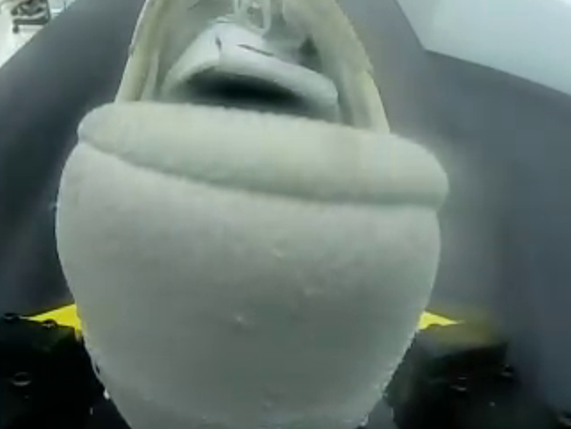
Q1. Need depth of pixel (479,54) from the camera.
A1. Approx. 309 millimeters

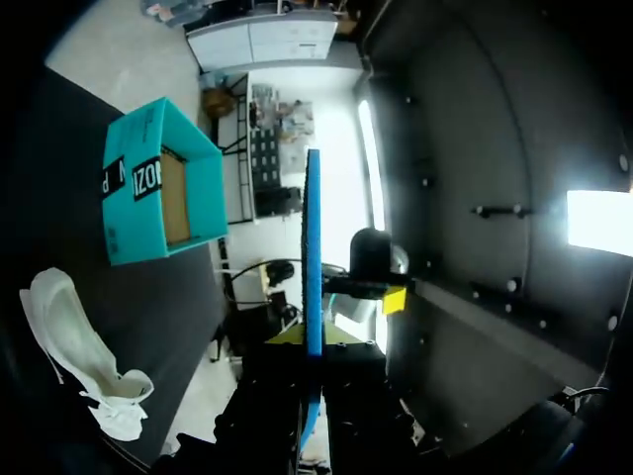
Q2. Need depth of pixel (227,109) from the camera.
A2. Approx. 2518 millimeters

